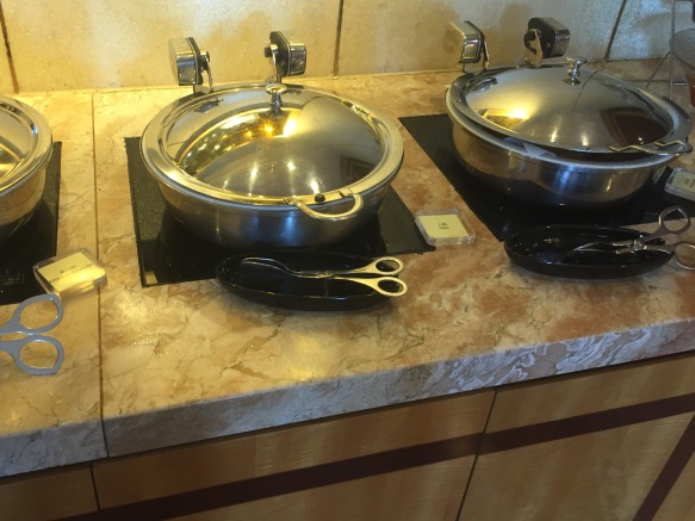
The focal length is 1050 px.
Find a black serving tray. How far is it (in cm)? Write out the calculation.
Pixel: (298, 285)
Opposite edges: (216, 274), (389, 297)
Apparent span = sqrt((389 - 216)^2 + (297 - 274)^2) = 175 px
True span ≈ 24.9 cm
Distance = focal length * true span / apparent span = 1050 * 24.9 / 175 = 149.4 cm
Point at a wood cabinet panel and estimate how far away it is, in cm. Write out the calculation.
Pixel: (301, 456)
Opposite edges: (97, 491), (483, 423)
Apparent span = sqrt((483 - 97)^2 + (491 - 423)^2) = 392 px
True span ≈ 56.4 cm
Distance = focal length * true span / apparent span = 1050 * 56.4 / 392 = 151.1 cm
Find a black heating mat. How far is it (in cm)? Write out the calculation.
Pixel: (204, 256)
Opposite edges: (137, 230), (430, 247)
Apparent span = sqrt((430 - 137)^2 + (247 - 230)^2) = 293 px
True span ≈ 46.0 cm
Distance = focal length * true span / apparent span = 1050 * 46.0 / 293 = 164.8 cm
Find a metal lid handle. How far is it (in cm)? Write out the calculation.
Pixel: (330, 216)
Opposite edges: (285, 202), (362, 208)
Apparent span = sqrt((362 - 285)^2 + (208 - 202)^2) = 77 px
True span ≈ 10.9 cm
Distance = focal length * true span / apparent span = 1050 * 10.9 / 77 = 148.6 cm
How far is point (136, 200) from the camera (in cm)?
170.9
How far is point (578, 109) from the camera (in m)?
1.706
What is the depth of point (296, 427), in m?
1.465
